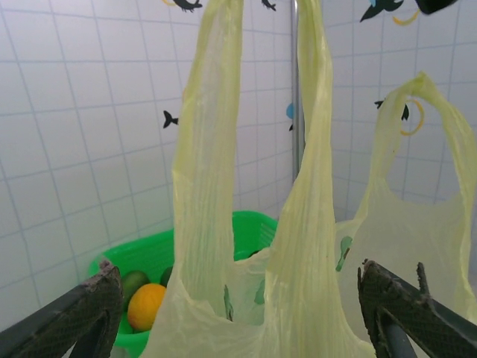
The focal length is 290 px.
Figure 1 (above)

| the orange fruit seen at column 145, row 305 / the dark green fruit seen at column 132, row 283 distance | 79 mm |
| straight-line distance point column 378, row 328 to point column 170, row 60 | 603 mm |
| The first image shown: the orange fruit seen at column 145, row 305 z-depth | 460 mm |
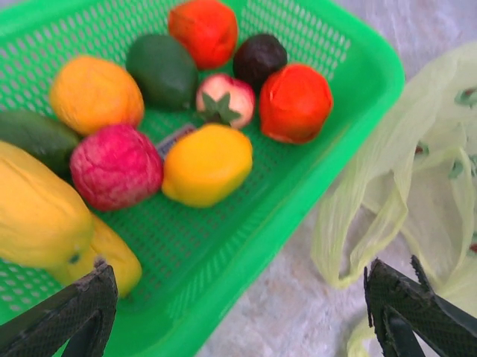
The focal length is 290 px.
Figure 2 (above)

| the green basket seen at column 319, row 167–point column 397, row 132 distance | 119 mm |
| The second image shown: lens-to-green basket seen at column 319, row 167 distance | 204 mm |
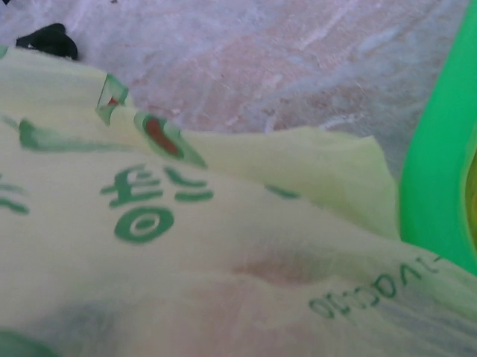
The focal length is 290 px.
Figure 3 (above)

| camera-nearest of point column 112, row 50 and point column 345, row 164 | Point column 345, row 164 |
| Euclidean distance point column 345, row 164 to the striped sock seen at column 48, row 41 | 347 mm |
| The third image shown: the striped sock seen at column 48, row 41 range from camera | 323 mm |
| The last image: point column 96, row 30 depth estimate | 333 mm |
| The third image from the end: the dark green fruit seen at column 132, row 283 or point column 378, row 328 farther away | The dark green fruit seen at column 132, row 283 |
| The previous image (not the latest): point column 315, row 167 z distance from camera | 207 mm |
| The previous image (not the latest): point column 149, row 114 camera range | 309 mm |
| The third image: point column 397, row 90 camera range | 203 mm |
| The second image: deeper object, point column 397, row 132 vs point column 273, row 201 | Point column 397, row 132 |
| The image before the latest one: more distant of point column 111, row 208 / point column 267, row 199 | Point column 267, row 199 |
